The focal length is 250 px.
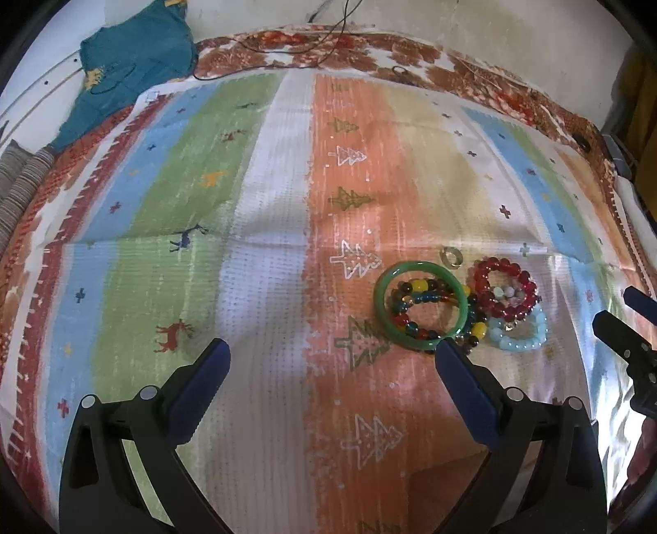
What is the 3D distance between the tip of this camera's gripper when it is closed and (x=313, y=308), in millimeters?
44

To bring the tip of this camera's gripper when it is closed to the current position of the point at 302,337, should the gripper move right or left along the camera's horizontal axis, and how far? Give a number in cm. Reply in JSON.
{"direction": "left", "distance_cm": 2.0}

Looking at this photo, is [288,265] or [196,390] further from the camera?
[288,265]

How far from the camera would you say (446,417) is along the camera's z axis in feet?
0.468

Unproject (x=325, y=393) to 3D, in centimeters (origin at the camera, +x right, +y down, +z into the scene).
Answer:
(-0.4, 7.6, 14.3)

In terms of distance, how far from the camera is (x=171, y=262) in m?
0.171

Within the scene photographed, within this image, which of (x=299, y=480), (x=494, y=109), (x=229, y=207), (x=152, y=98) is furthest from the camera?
(x=494, y=109)

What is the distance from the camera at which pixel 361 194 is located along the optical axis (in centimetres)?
22.8

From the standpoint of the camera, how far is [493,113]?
42.5 centimetres

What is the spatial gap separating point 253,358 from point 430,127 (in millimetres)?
371

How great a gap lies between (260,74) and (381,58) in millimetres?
314

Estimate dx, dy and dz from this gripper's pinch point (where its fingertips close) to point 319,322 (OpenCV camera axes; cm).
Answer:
(-0.9, 0.0, 3.6)

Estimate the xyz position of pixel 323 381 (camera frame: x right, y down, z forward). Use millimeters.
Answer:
(-6, 69, 147)

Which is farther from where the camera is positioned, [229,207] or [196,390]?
[229,207]

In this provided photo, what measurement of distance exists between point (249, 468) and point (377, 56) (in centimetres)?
75.1

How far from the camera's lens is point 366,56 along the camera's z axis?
0.446 meters

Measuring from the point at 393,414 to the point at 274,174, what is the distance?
0.226 meters

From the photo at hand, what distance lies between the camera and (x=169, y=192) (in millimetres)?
208

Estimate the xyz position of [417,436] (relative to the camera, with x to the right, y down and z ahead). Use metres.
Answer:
(0.057, 0.110, 0.136)

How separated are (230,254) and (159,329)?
7.9 centimetres

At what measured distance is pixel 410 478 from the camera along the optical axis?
11.9 cm

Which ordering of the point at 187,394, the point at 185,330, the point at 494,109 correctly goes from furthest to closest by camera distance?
1. the point at 494,109
2. the point at 185,330
3. the point at 187,394

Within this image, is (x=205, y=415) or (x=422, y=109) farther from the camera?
(x=422, y=109)

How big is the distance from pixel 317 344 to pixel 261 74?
0.482 meters

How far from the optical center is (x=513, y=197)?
0.845ft

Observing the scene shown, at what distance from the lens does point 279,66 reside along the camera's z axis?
39.4cm

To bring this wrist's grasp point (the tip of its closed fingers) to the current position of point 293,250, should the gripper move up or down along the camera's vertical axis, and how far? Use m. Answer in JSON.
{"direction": "up", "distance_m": 0.050}
